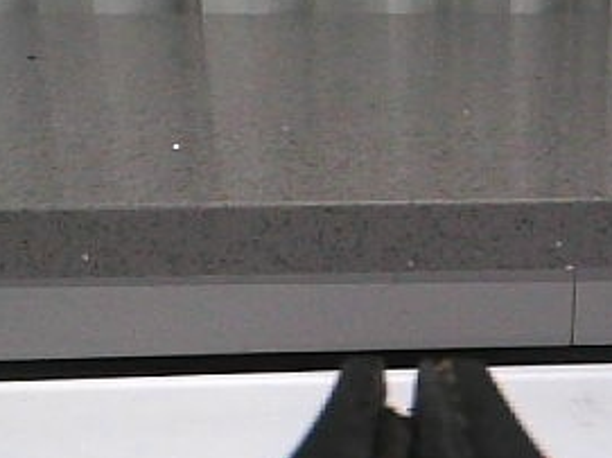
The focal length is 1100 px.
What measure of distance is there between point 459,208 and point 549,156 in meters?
0.10

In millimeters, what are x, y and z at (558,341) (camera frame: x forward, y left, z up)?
(603, -139, -63)

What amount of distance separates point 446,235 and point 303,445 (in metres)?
0.48

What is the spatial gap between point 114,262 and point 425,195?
166 mm

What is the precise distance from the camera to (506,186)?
1.927 feet

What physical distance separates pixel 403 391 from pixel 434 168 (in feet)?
0.45

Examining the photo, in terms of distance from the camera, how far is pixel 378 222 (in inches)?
22.55

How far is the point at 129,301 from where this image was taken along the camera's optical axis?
0.60 m

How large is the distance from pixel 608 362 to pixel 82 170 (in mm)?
314

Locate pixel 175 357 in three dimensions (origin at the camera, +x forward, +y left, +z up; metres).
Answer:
(0.618, 0.070, -0.070)

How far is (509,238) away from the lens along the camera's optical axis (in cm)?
57.1

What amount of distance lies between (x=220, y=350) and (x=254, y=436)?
0.08 m

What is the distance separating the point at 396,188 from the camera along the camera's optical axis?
590 mm

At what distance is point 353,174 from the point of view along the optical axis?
0.61 metres

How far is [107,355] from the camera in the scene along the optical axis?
61.7cm

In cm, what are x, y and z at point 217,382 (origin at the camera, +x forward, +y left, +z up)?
(59.6, 4.6, -8.1)

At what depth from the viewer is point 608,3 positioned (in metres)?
1.08

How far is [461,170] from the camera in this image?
0.61 meters
